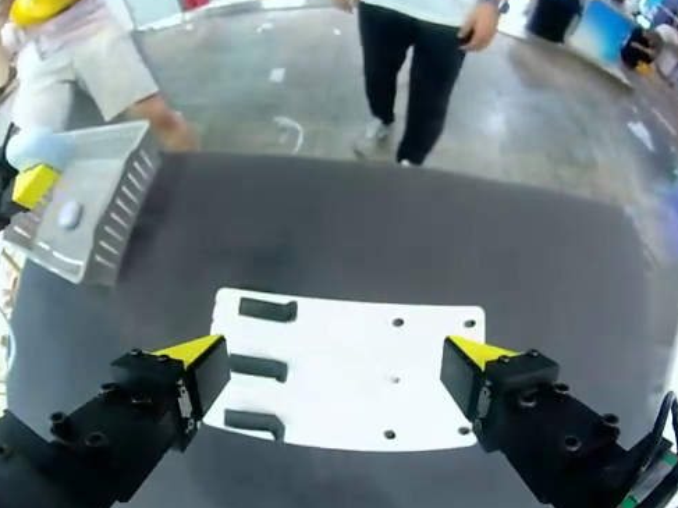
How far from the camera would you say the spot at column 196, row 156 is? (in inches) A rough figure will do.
15 inches

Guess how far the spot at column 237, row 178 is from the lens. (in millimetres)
366 millimetres

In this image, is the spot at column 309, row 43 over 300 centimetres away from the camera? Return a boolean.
false

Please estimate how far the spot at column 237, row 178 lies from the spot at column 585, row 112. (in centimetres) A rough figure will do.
220 centimetres

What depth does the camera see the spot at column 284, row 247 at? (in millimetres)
331 millimetres

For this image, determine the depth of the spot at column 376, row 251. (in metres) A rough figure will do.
0.33 metres

